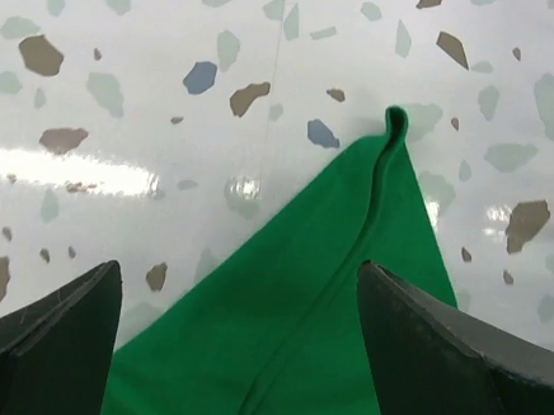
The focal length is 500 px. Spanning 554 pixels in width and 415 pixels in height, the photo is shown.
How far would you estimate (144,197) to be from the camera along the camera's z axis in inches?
8.26

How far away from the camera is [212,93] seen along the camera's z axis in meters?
0.211

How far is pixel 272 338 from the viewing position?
0.682 feet

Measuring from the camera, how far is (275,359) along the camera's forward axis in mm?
208

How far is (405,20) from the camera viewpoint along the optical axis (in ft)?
0.695

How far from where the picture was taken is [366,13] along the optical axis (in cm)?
21.2

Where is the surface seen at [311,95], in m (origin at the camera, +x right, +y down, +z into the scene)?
(0.014, -0.047, 0.211)

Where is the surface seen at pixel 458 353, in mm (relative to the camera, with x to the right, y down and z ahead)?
(30, 24, 83)

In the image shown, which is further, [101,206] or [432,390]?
[101,206]

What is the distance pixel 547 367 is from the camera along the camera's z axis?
7.3 cm

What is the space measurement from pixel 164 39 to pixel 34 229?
9.9 cm

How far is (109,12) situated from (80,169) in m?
0.069

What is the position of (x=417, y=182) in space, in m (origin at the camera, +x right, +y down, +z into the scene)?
(0.057, -0.010, 0.210)

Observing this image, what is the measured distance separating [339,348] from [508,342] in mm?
126

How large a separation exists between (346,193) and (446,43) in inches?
2.96

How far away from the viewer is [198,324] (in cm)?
20.7

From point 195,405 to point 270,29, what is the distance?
6.33 inches

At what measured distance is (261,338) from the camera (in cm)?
20.8

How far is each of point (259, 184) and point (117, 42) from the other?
3.40 inches

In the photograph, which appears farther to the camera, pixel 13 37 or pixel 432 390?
pixel 13 37

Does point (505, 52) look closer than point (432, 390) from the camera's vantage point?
No
